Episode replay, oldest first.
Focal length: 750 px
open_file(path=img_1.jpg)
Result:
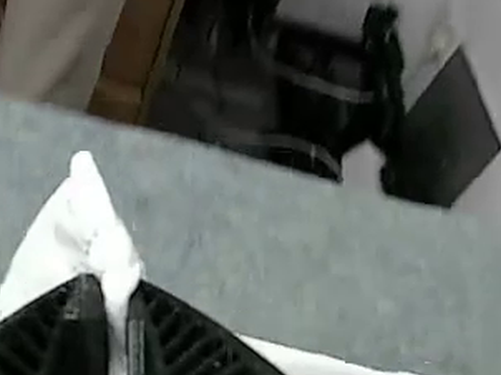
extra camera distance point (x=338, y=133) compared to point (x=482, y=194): 34.9 centimeters
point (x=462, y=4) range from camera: 117.2 centimeters
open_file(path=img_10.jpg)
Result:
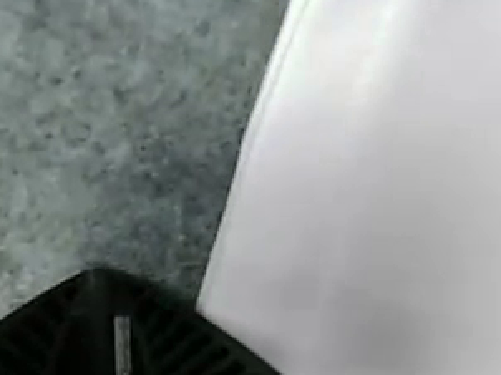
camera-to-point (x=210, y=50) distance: 11.0 centimeters
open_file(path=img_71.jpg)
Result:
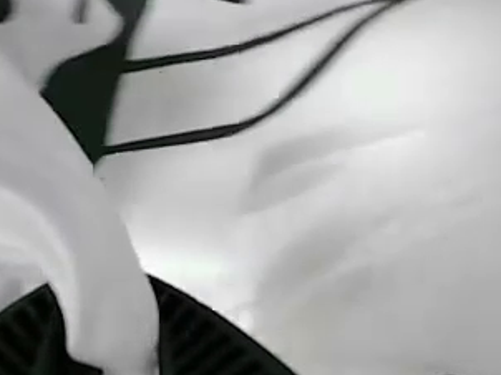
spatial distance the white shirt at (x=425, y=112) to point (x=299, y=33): 3.2 centimeters
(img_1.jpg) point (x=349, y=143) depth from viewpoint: 142.7 centimeters
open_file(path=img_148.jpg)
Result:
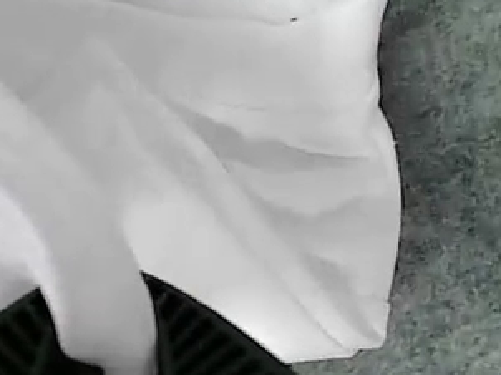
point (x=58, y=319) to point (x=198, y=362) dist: 2.5 centimeters
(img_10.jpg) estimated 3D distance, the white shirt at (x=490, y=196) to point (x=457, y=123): 1.3 centimeters
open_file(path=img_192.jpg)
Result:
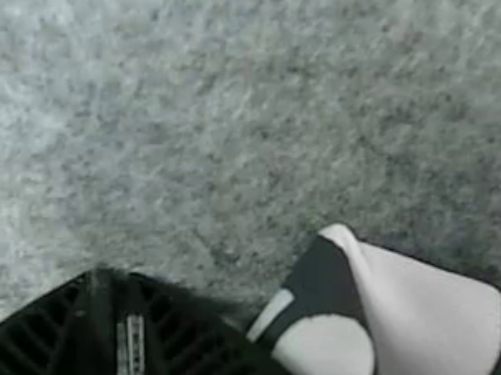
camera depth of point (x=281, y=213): 11.4 centimeters
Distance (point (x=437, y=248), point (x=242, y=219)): 3.0 centimeters
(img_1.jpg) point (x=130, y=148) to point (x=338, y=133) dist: 88.3 centimeters
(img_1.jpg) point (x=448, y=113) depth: 118.8 centimeters
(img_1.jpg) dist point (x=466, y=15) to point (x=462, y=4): 2.7 centimeters
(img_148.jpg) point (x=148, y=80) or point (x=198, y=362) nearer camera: point (x=198, y=362)
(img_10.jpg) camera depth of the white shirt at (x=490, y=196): 12.1 centimeters
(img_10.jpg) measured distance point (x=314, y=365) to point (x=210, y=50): 5.5 centimeters
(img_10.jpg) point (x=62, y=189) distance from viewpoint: 11.5 centimeters
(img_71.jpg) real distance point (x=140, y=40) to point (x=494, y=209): 8.7 centimeters
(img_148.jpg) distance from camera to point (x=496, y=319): 20.3 centimeters
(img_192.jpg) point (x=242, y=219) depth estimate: 11.3 centimeters
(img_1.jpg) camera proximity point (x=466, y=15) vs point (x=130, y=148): point (x=130, y=148)
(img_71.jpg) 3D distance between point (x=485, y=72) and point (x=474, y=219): 3.4 centimeters
